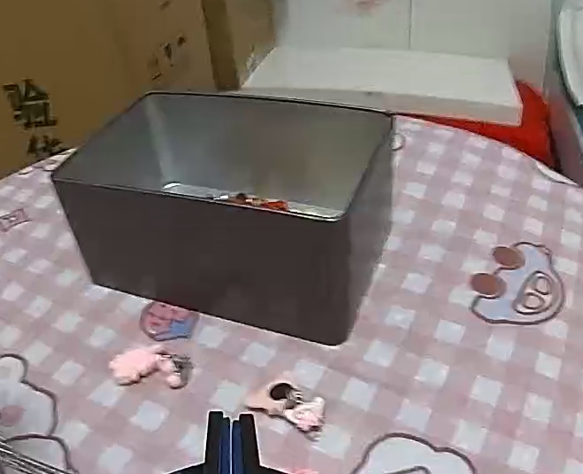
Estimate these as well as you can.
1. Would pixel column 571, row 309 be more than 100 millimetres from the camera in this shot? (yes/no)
Yes
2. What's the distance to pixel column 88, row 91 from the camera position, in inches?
Close to 33.6 inches.
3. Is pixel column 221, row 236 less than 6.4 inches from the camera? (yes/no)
No
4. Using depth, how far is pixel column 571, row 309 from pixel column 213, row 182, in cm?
approx 21.3 centimetres
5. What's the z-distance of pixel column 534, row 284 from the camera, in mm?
It's about 257 millimetres away.
